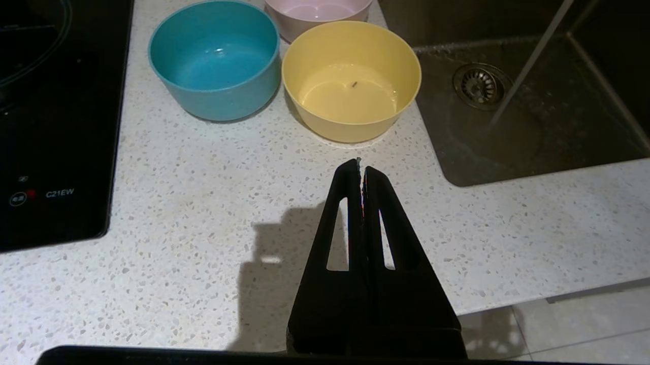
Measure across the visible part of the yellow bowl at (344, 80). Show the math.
Actual size ≈ 11.9 cm
Edges: (306, 125), (388, 30)
Size in the image = √((388 − 306)² + (125 − 30)²) = 125 px
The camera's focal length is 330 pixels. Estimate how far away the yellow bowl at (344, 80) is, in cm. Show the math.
Distance from the camera = focal length × actual size / size in the image = 330 × 11.9 / 125 = 31.4 cm
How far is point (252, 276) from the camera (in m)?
0.259
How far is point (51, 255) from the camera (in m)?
0.261
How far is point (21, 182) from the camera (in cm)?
27.9
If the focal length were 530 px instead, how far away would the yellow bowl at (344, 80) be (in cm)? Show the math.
Distance from the camera = focal length × actual size / size in the image = 530 × 11.9 / 125 = 50.5 cm
